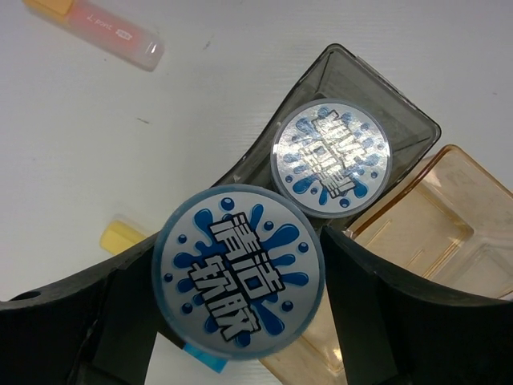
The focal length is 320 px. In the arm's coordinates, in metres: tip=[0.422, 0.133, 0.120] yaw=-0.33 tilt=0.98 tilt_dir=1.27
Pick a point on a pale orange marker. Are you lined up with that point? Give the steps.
Pale orange marker: pixel (111, 32)
Where the gripper would land if it went straight down: (246, 235)
Gap right in the image ≈ -0.108 m
Gap up in the image ≈ 0.152 m
Image right, in the arm's axes = (cos(yaw), sin(yaw)) = (cos(-0.33), sin(-0.33)) = (0.946, -0.324)
Image up, in the arm's axes = (-sin(yaw), cos(yaw)) = (0.324, 0.946)
Move = gap right × image right + gap up × image up = -0.108 × (0.946, -0.324) + 0.152 × (0.324, 0.946) = (-0.053, 0.179) m
Goal = tip + move = (0.422, 0.133) + (-0.053, 0.179) = (0.369, 0.312) m
Distance to move = √((-0.053)² + 0.179²) = 0.187 m
Lined up (within 0.02 m)? 0.187 ≥ 0.02, so no
